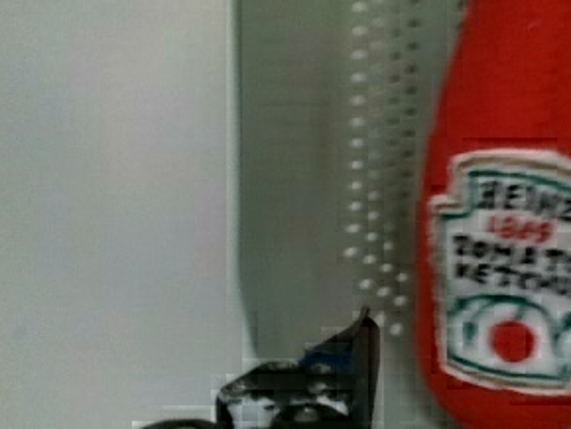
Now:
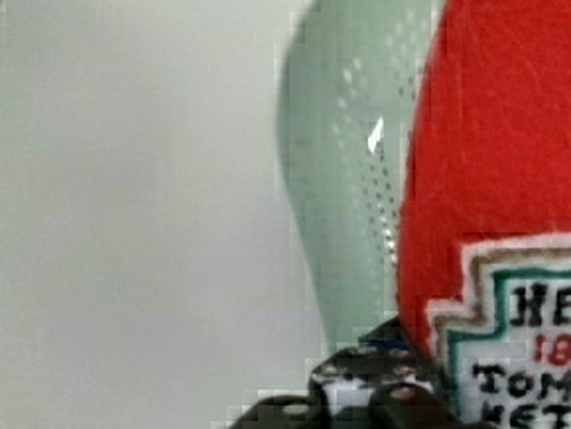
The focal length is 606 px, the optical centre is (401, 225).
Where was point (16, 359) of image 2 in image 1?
out of view
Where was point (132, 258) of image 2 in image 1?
out of view
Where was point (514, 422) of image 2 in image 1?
moved
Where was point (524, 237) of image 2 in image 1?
moved
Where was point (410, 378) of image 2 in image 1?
on the gripper
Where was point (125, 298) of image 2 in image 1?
out of view
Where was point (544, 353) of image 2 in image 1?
moved
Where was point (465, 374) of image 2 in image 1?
moved
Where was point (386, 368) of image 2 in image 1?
on the gripper
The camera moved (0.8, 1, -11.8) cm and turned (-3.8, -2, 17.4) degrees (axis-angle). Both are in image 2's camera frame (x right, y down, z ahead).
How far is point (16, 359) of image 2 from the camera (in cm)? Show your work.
Same point in image 1: out of view, so can't triangulate
Depth by eye ≈ 31.8 cm
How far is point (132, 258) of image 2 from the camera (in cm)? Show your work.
Same point in image 1: out of view, so can't triangulate
Depth by eye ≈ 32.3 cm
